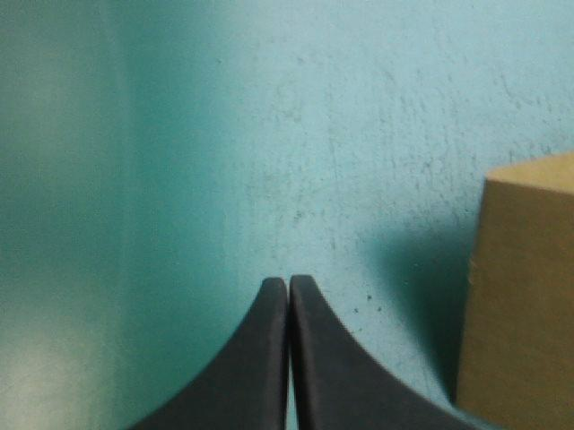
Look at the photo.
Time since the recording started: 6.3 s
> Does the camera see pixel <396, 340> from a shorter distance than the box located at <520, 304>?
no
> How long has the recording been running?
6.3 s
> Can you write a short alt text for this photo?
A dark, pointed gripper tip over a worn teal surface, with part of a plain brown box-like object at the edge.
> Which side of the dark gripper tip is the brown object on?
The right side
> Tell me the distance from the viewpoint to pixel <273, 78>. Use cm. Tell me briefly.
About 34.3 centimetres from the camera.
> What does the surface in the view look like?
It is a scuffed, speckled teal surface with a shiny patch on the left.
